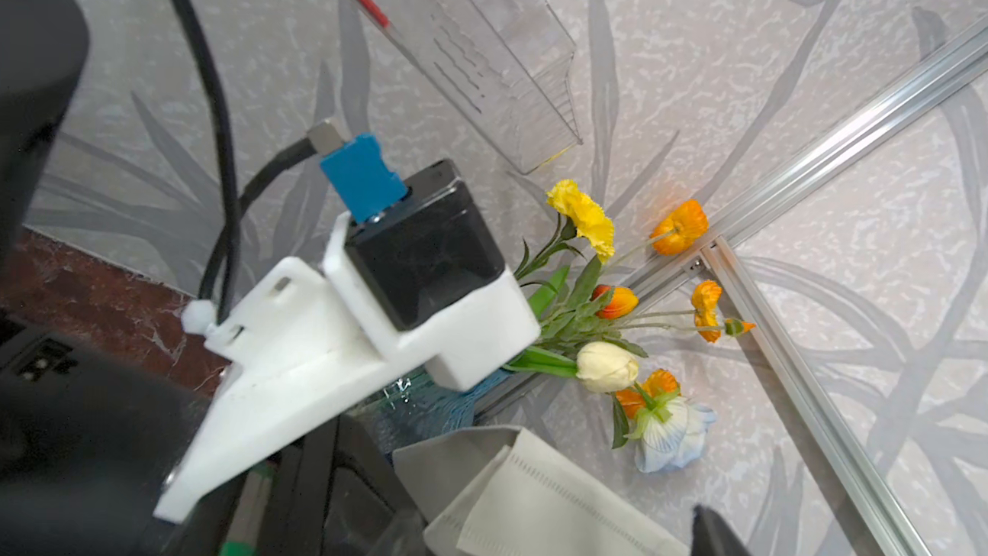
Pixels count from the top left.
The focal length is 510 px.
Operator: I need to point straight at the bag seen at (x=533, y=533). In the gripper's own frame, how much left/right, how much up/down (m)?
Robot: left 0.008 m, down 0.073 m
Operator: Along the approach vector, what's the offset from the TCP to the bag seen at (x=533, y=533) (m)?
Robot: 0.050 m
